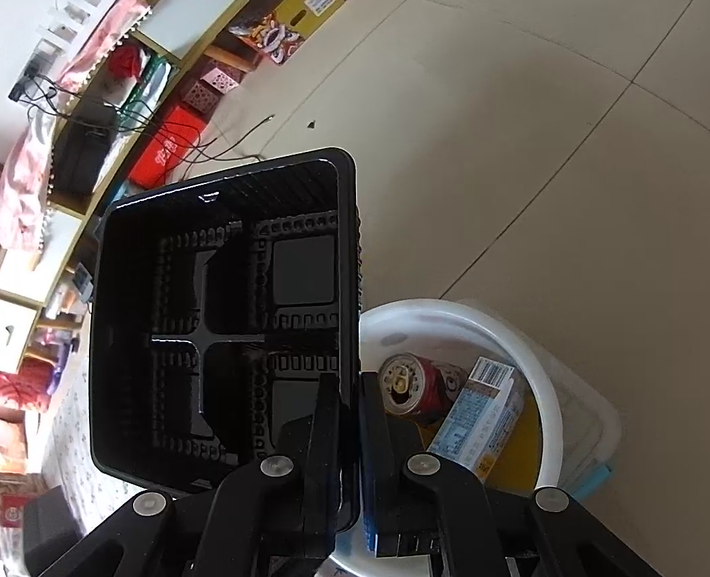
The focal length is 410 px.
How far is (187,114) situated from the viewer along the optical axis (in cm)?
103.7

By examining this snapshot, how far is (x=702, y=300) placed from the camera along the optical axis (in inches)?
14.45

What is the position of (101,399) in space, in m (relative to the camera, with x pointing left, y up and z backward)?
(0.096, -0.043, -0.132)

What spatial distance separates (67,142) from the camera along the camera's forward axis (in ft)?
3.01

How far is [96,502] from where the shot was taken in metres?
0.39

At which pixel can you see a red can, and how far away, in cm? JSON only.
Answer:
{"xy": [413, 385], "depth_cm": 29.7}

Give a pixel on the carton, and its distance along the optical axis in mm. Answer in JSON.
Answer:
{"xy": [480, 419], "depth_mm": 263}

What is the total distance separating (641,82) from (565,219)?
273 mm

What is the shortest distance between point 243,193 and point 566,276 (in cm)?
46.0

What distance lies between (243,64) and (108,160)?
1.539 ft

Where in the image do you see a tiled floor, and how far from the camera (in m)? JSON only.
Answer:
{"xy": [648, 111], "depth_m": 0.448}

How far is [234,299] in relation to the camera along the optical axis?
0.451ft

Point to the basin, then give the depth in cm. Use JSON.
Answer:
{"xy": [541, 392], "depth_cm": 20.0}

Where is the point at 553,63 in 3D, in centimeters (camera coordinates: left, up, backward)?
(-32.9, 36.8, -55.2)

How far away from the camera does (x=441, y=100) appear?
0.66 meters

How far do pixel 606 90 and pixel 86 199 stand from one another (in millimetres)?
1287

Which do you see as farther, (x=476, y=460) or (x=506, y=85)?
(x=506, y=85)

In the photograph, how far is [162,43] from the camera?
0.82 meters

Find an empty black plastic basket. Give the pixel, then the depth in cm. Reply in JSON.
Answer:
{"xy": [219, 318], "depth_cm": 13.5}

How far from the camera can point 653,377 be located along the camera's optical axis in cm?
38.5

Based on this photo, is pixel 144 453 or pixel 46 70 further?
pixel 46 70

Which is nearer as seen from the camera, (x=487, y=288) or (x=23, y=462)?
(x=487, y=288)
